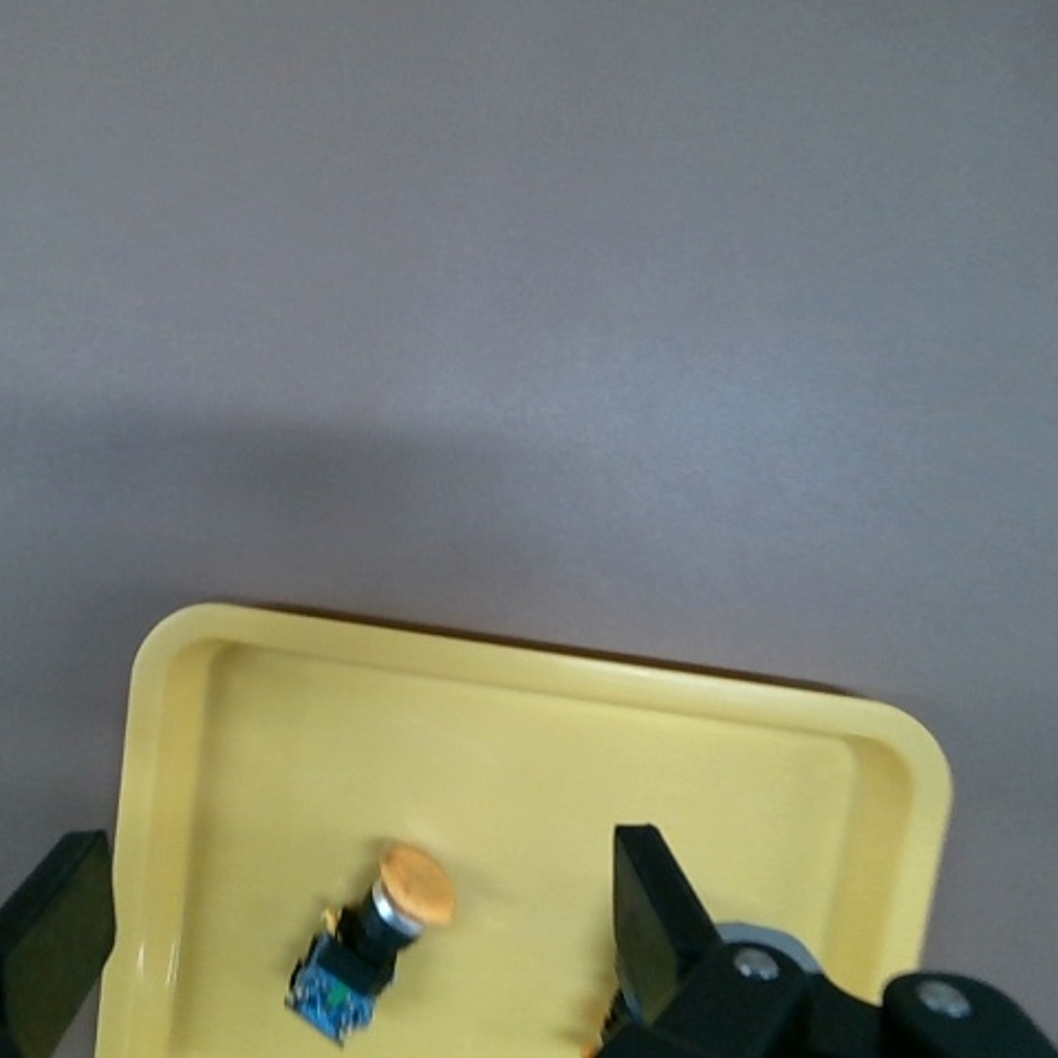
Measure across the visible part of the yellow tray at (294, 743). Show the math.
Actual span ≈ 33.0 cm
Opposite edges: (117, 827), (929, 903)
Span in pixels = √((929 - 117)² + (903 - 827)²) = 816 px
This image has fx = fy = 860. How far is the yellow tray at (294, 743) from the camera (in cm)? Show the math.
Distance from the camera = focal length × actual span / span in pixels = 860 × 33.0 / 816 = 34.8 cm
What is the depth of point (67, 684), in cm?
38.5
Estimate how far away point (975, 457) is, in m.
0.340
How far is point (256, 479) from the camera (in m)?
0.369
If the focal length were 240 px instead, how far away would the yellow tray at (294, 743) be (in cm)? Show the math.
Distance from the camera = focal length × actual span / span in pixels = 240 × 33.0 / 816 = 9.7 cm
